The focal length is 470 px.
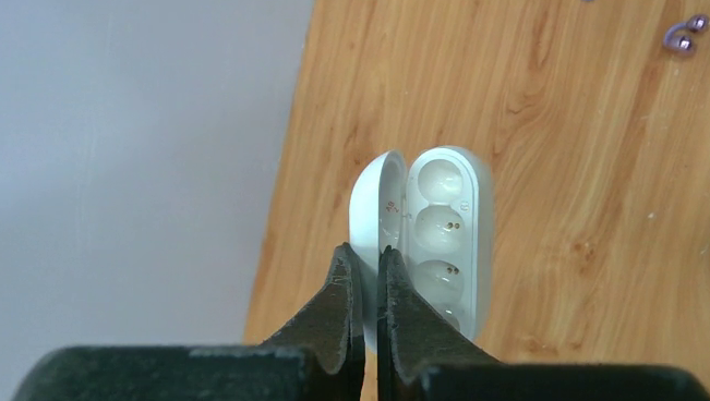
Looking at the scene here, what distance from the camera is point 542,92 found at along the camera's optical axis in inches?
15.60

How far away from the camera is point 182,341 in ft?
2.145

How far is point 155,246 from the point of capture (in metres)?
0.592

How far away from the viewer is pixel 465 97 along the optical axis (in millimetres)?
453

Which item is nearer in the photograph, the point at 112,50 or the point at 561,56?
the point at 561,56

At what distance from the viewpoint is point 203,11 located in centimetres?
54.9

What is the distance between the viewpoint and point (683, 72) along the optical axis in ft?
1.054

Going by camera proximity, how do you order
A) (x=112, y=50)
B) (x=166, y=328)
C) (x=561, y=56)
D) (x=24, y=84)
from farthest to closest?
(x=166, y=328) > (x=112, y=50) > (x=24, y=84) > (x=561, y=56)

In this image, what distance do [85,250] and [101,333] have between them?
0.112 metres

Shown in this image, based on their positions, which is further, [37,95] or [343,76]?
[343,76]

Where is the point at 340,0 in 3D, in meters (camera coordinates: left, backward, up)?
(0.017, -0.594, 0.252)

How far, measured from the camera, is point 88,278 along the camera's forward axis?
1.806 ft

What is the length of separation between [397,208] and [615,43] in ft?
1.018

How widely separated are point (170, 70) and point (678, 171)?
0.507m

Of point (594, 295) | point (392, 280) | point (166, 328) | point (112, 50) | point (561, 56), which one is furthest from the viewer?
point (166, 328)

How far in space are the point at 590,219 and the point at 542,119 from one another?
0.094 meters

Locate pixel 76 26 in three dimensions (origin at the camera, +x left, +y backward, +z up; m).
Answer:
(0.274, -0.474, 0.171)

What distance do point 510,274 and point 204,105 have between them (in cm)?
40.6

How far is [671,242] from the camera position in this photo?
1.053 ft

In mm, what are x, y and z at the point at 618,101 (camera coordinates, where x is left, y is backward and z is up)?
(-203, -352, 76)

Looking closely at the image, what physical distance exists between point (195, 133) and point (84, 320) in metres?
0.254

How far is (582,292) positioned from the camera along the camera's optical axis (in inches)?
14.30
